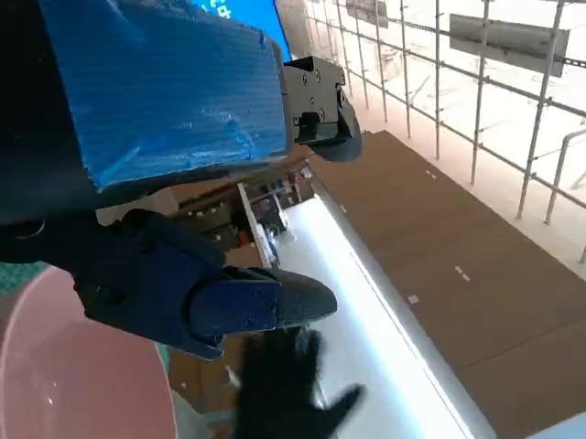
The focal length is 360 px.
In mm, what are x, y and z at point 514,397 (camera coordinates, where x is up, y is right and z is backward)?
(-749, 946, -1513)

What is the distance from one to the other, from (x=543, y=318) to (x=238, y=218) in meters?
2.384

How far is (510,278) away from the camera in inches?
75.56

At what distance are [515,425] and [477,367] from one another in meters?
0.264

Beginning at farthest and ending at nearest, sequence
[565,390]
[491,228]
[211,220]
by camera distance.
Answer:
1. [211,220]
2. [491,228]
3. [565,390]

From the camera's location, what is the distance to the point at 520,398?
150.2 cm

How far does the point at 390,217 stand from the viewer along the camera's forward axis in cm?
261.1

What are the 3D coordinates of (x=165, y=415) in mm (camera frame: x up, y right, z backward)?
(-180, -117, -330)

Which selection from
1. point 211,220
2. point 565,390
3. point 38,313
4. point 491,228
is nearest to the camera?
point 38,313

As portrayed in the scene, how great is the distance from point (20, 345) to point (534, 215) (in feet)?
10.272

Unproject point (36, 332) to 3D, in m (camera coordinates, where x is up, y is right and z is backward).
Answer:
(-0.087, -0.200, -0.278)

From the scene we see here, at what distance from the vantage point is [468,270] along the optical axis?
204.7 cm

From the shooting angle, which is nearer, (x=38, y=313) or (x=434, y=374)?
(x=38, y=313)

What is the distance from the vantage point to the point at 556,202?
2.518 metres

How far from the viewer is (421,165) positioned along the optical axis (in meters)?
2.938

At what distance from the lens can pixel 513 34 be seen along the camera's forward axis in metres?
2.469

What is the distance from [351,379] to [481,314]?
2.697ft

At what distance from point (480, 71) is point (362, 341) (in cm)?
229.4

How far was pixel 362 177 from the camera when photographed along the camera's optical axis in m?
3.086

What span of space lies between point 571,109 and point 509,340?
5.383ft

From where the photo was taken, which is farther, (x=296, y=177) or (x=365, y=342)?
(x=296, y=177)

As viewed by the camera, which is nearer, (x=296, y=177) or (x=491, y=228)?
(x=491, y=228)

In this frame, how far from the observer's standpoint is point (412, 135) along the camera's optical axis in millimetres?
3823
